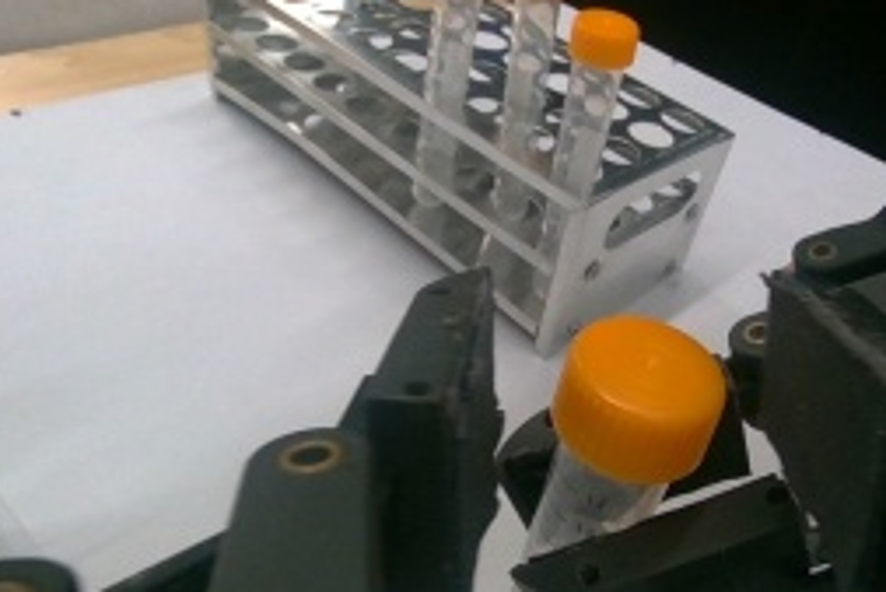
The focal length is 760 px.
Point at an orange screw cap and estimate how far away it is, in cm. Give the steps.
Position in the image: (639, 401)
Edges: (561, 375), (714, 426)
Span in the image = √((714 - 561)² + (426 - 375)²) = 161 px
Physical span ≈ 2.0 cm
Depth = focal length × physical span / span in the image = 760 × 2.0 / 161 = 9.4 cm
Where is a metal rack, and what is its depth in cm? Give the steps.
Position in the image: (323, 1)
Edges: (208, 0), (678, 265)
Span in the image = √((678 - 208)² + (265 - 0)²) = 540 px
Physical span ≈ 25.9 cm
Depth = focal length × physical span / span in the image = 760 × 25.9 / 540 = 36.5 cm
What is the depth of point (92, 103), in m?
0.375
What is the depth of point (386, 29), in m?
0.332
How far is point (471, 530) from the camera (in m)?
0.086
